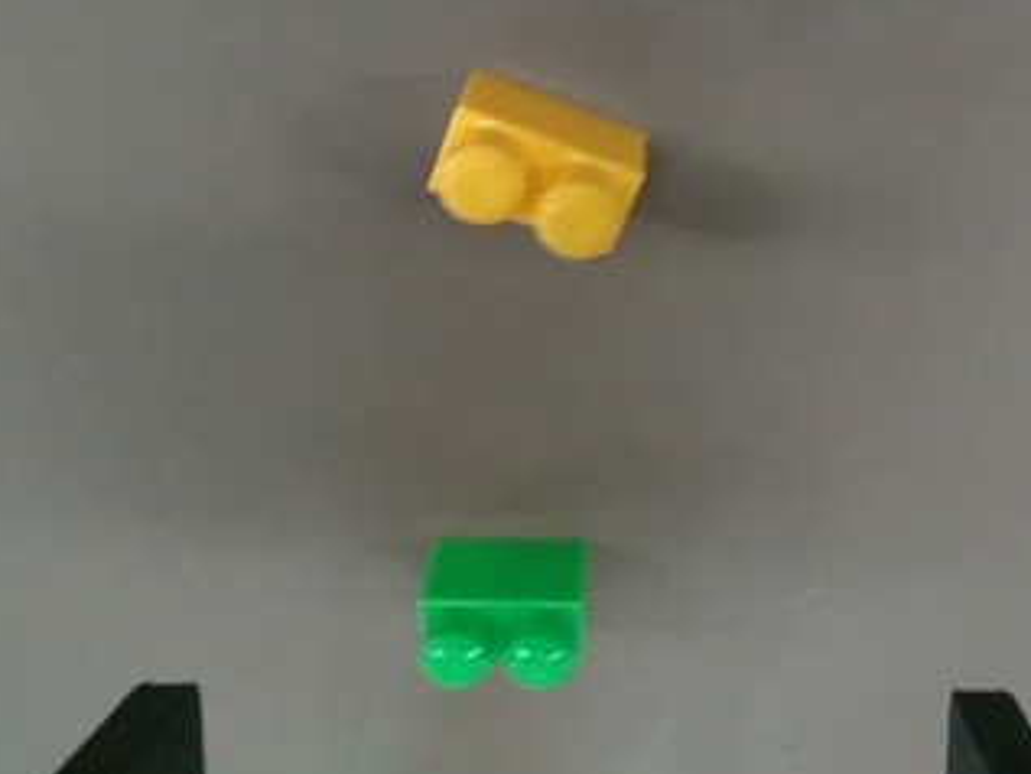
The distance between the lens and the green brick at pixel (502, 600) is nineteen inches.
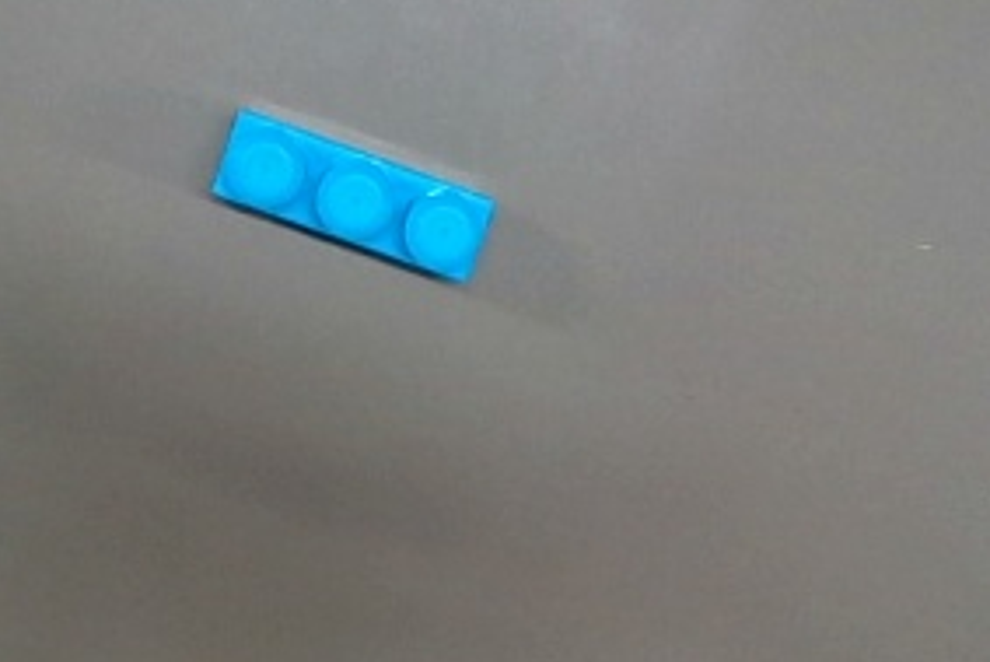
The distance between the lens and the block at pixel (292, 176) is eighteen inches.
